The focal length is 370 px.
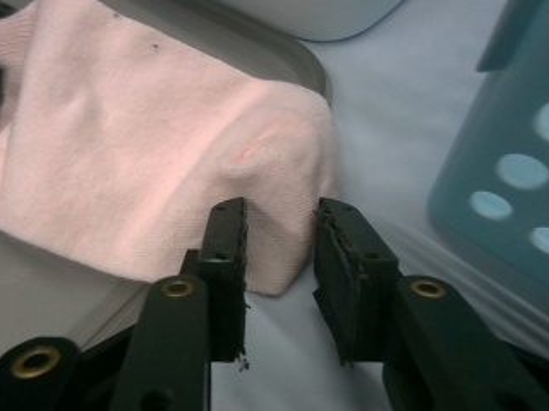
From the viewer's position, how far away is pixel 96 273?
10.4 centimetres

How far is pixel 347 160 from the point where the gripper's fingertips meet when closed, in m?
0.038

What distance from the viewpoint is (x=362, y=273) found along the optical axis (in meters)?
0.071

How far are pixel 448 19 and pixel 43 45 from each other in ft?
0.509

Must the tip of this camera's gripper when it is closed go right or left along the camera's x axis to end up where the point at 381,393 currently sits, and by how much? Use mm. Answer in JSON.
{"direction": "right", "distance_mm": 26}

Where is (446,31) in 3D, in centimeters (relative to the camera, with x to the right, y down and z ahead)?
(7.1, -7.2, 15.8)

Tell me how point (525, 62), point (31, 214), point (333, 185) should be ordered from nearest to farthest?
point (525, 62), point (31, 214), point (333, 185)

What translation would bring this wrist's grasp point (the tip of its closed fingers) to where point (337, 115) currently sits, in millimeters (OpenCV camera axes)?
(22, -42, 26)

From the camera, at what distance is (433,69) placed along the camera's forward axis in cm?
14.8

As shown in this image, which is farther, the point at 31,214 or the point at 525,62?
the point at 31,214

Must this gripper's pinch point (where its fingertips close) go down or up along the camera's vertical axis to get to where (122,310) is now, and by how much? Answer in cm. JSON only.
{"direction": "down", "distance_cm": 1.9}

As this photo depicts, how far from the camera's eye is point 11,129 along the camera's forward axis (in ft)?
0.312

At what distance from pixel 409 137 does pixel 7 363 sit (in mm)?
127

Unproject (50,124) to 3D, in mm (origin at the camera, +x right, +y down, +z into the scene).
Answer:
(-60, -22, 96)

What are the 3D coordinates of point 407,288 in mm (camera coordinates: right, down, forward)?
(23, 15, 68)

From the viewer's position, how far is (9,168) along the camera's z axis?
0.092m

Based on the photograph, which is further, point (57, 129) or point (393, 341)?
point (57, 129)

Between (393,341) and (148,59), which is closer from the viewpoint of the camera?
(393,341)

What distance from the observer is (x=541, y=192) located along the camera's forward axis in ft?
0.267

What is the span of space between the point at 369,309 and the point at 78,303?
3.31 inches

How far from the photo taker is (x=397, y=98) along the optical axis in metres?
0.142

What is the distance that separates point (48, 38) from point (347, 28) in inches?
4.23

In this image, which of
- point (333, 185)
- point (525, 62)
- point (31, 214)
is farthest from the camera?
point (333, 185)

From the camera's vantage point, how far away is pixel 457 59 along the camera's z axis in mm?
150

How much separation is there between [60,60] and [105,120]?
20 mm

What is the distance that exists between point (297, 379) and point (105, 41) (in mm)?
108

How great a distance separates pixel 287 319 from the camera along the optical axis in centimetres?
10.4
